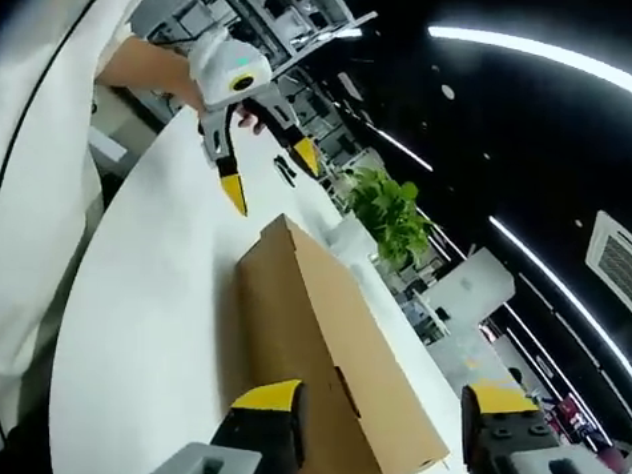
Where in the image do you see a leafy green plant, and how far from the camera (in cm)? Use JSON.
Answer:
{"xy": [390, 213], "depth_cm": 81.9}

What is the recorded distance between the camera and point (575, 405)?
1.609 meters

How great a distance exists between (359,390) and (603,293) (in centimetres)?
355.3

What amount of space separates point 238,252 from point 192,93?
0.227 meters

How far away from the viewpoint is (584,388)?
8.741 feet

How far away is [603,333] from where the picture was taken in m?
1.920

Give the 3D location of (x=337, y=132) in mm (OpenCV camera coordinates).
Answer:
(325, -1899, 4844)

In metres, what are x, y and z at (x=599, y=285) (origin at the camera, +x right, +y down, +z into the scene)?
(3.076, 0.476, 1.854)

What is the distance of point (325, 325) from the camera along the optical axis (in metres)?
0.217

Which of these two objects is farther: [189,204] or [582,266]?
[582,266]

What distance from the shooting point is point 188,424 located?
0.478 ft

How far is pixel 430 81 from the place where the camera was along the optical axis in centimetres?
302.3

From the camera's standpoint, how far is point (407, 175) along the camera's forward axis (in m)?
4.666

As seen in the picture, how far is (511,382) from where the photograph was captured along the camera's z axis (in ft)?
2.775

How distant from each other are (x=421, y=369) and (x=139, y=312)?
0.815 m

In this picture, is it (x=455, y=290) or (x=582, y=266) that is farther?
(x=455, y=290)

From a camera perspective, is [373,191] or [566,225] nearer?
[373,191]

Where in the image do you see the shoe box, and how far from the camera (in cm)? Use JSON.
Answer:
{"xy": [326, 348], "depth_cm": 19.1}

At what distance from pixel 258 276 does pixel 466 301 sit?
4806 mm
